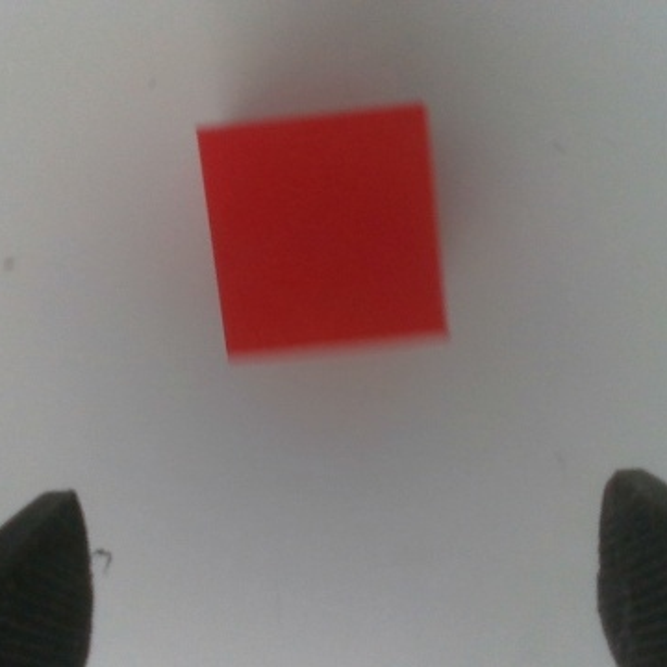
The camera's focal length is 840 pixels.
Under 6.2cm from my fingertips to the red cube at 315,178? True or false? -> False
